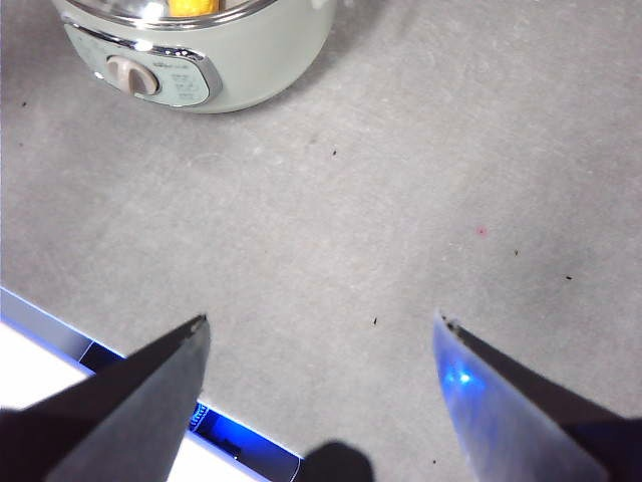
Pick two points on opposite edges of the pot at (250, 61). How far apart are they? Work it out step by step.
Actual size ≈ 19.9 cm
Edge pixels: (80, 57), (316, 57)
Size in pixels = 316 - 80 = 236 px
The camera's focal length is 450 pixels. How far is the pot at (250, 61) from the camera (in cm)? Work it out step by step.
Depth = focal length × actual size / size in pixels = 450 × 19.9 / 236 = 37.9 cm
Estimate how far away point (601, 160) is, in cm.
45.2
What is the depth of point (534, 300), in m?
0.417
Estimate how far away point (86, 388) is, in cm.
8.5
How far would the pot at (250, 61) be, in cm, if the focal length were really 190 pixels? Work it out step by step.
Depth = focal length × actual size / size in pixels = 190 × 19.9 / 236 = 16.0 cm
